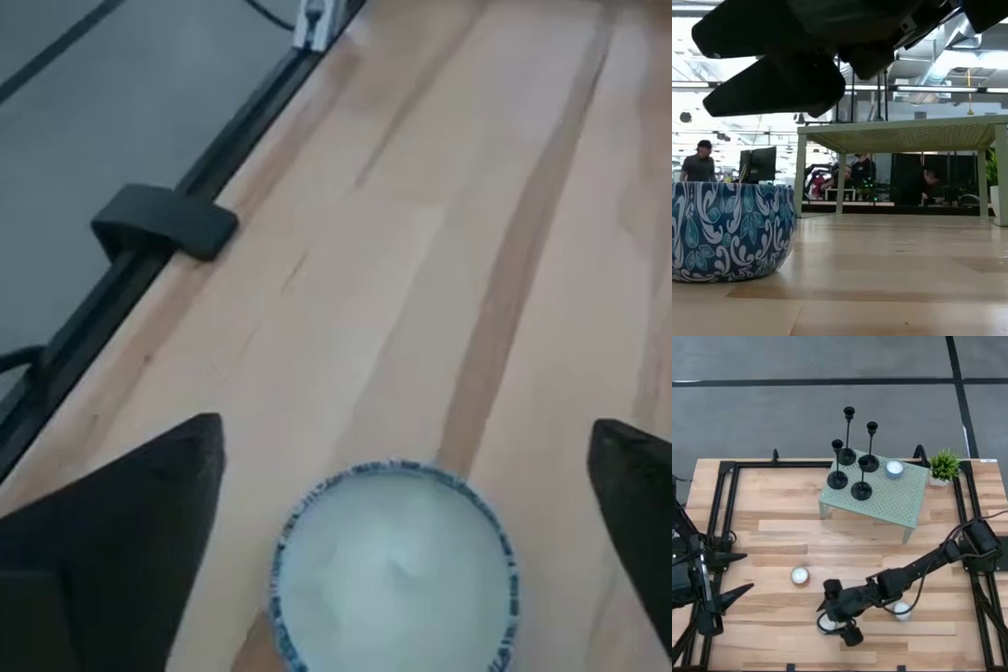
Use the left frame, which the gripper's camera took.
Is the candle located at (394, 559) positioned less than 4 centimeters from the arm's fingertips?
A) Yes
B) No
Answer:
B)
